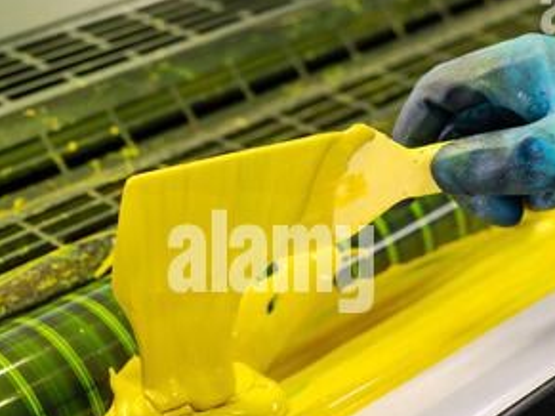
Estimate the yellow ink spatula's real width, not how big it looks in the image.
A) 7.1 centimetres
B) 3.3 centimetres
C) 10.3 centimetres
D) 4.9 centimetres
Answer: C) 10.3 centimetres
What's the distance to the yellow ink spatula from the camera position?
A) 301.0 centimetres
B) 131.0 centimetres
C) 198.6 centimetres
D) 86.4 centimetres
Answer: D) 86.4 centimetres
